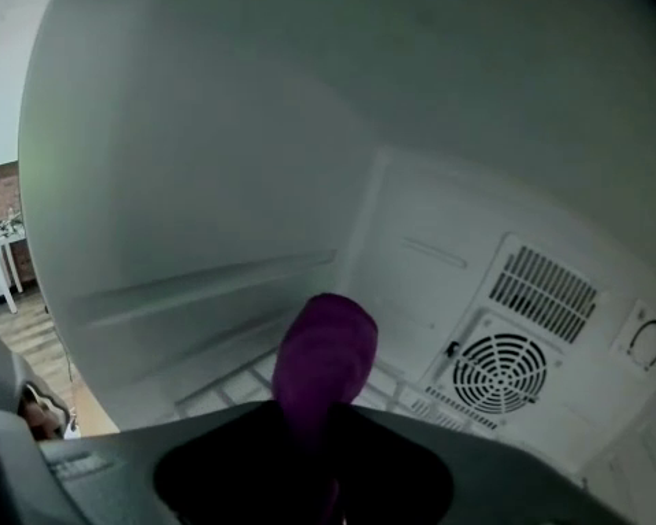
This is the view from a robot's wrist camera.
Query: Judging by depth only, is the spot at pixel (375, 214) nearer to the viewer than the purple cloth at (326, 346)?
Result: no
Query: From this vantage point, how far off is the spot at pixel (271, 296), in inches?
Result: Maybe 5.5 inches.
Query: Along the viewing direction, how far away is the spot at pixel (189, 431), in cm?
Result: Somewhere near 4.1 centimeters.
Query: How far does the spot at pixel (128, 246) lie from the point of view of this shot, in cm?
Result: Roughly 5.7 centimeters.
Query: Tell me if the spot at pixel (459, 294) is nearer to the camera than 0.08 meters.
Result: no
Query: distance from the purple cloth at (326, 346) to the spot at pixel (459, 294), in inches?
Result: Best guess: 4.9 inches.
